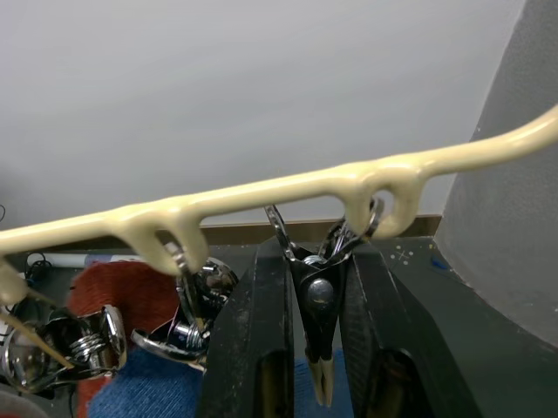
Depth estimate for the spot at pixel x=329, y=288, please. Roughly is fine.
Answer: The spot at pixel x=329, y=288 sits about 3 inches away.
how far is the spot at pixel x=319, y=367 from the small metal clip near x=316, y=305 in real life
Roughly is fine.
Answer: 1 inch or so.
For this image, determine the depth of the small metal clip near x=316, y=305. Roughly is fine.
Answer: Roughly 3 inches.
